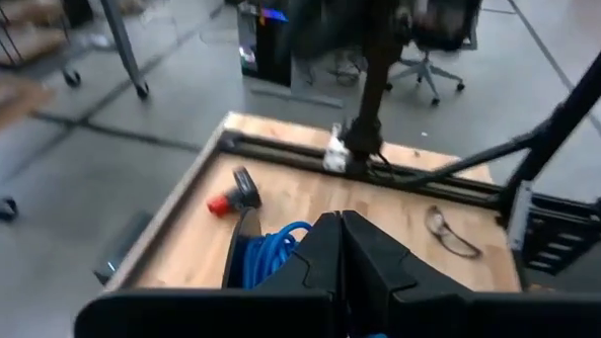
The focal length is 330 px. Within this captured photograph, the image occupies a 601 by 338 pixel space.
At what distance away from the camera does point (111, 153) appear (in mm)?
1984

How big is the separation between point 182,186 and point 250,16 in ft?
6.190

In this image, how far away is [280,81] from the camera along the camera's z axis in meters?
2.563

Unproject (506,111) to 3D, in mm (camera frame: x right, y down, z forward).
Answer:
(1569, -436, 2452)

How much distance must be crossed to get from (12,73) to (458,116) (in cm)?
277.8

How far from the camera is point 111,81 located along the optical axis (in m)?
2.530

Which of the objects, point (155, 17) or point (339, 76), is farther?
point (155, 17)

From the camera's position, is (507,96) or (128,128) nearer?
(128,128)

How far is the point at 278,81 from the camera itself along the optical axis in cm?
257.4

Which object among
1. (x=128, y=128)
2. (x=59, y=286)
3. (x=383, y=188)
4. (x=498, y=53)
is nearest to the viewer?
(x=383, y=188)

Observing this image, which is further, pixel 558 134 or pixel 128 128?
pixel 128 128

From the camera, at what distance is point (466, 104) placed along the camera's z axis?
8.234ft

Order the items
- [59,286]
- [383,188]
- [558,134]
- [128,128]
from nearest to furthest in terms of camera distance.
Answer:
[558,134] → [383,188] → [59,286] → [128,128]

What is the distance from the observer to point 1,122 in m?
1.488

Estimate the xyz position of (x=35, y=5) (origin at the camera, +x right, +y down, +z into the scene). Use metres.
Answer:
(-1.489, -0.922, 1.860)

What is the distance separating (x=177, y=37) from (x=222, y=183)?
2835 mm

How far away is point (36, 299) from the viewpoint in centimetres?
135.8

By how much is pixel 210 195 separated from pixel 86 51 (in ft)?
6.245

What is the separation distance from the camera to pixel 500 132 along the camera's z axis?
2.274m

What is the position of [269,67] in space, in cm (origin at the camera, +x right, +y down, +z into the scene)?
(-24.0, -78.2, 252.5)

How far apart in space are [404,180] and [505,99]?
7.618 feet

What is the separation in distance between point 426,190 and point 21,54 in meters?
2.190

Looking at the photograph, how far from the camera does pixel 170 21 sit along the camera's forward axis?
11.153 ft
